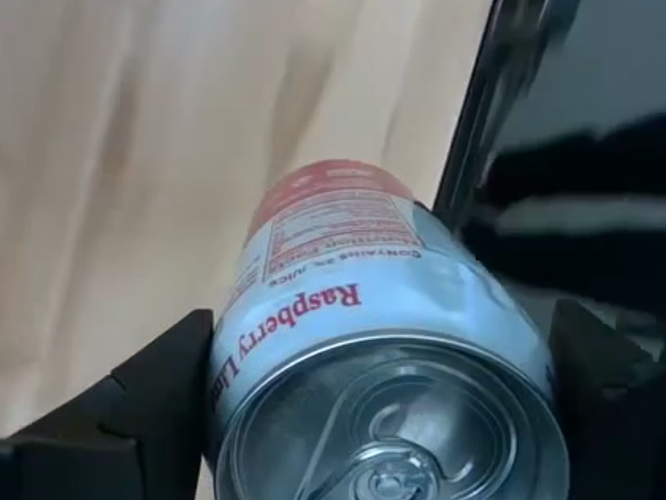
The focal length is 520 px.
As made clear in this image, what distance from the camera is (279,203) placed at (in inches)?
4.86

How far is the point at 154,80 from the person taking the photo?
0.970 feet

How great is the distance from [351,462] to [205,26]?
292 millimetres

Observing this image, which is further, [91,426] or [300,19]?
[300,19]

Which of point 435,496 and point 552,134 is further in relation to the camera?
point 552,134

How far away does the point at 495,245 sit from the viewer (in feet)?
1.260

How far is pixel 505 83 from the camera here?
373 mm

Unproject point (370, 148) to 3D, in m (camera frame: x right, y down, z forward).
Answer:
(0.024, -0.070, 0.357)

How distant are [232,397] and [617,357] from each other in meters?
0.055

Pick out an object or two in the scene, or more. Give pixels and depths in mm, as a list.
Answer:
- can (376, 370): 76 mm

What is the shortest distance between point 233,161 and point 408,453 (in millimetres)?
268

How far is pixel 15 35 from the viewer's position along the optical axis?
0.862ft

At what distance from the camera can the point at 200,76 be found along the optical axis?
0.306 m

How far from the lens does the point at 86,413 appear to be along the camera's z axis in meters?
0.061

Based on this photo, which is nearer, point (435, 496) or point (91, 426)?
point (91, 426)

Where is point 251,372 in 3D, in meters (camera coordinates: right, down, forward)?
(-0.012, 0.018, 0.076)

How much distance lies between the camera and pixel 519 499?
76 mm
